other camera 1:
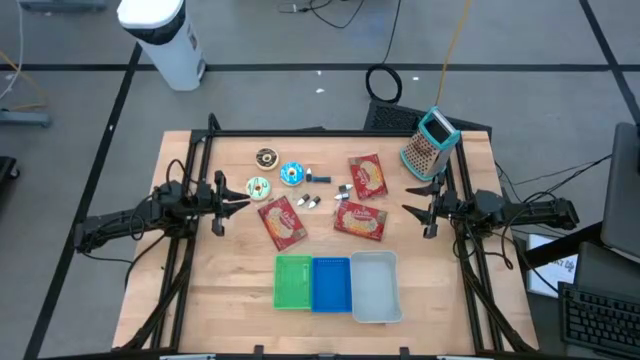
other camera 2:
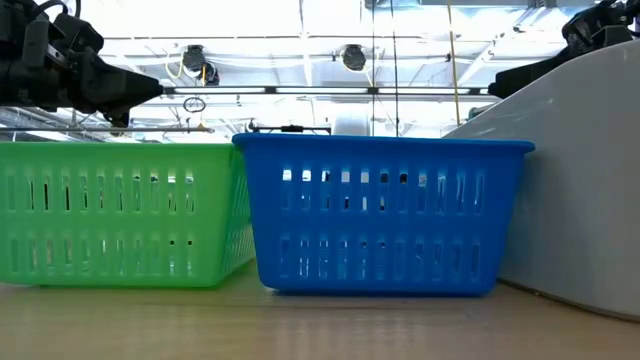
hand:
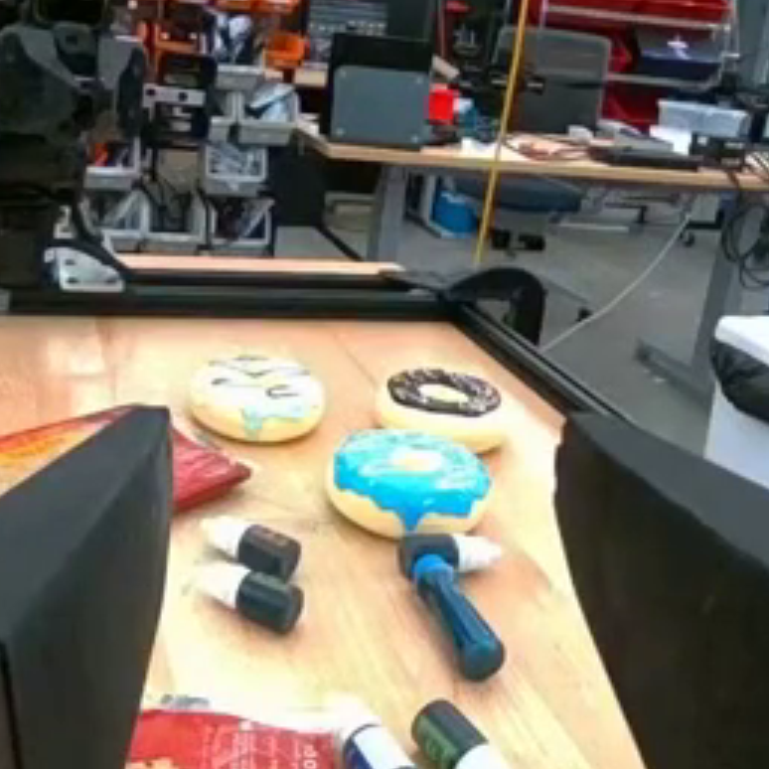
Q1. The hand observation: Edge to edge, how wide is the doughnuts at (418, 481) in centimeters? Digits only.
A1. 8.0

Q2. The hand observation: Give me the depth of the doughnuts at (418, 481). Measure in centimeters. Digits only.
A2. 48.0

